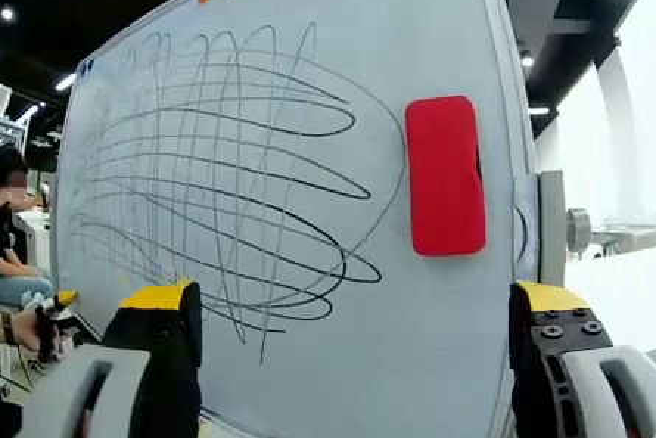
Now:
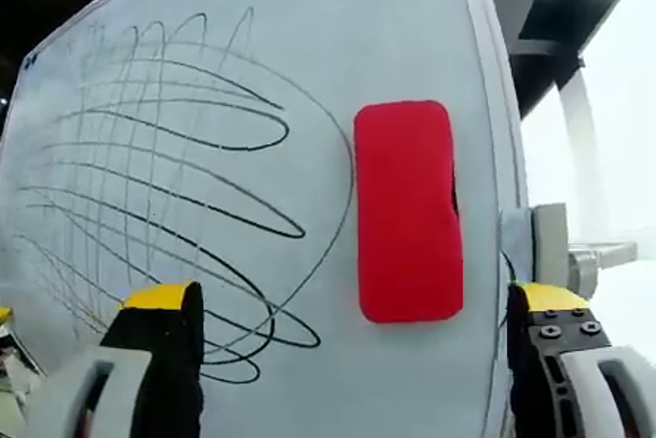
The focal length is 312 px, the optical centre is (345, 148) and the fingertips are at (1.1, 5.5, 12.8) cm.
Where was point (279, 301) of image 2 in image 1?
[350, 247]
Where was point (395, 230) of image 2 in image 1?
[436, 191]
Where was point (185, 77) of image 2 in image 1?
[261, 79]
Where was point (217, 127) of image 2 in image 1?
[296, 119]
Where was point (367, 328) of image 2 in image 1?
[420, 261]
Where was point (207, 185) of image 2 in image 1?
[290, 163]
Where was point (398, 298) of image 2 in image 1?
[440, 239]
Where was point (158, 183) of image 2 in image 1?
[245, 165]
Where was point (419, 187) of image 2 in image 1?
[452, 160]
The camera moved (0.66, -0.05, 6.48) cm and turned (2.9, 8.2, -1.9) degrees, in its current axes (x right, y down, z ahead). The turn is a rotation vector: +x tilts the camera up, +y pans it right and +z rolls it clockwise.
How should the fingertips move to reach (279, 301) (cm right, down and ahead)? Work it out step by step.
Same point in image 1: (350, 247)
Lens distortion: too large to triangulate
Estimated depth ≈ 16.7 cm
Right of the camera ≈ -4.0 cm
Down from the camera ≈ 9.1 cm
From the fingertips = (right, down, depth) - fingertips = (-4.0, 9.1, 16.7) - (1.1, 5.5, 12.8) = (-5.1, 3.6, 3.9) cm
Between the fingers? no
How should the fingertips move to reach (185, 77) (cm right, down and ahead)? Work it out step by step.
Same point in image 1: (261, 79)
Lens distortion: too large to triangulate
Estimated depth ≈ 22.7 cm
Right of the camera ≈ -13.2 cm
Down from the camera ≈ -5.9 cm
From the fingertips = (right, down, depth) - fingertips = (-13.2, -5.9, 22.7) - (1.1, 5.5, 12.8) = (-14.3, -11.4, 9.9) cm
Between the fingers? no
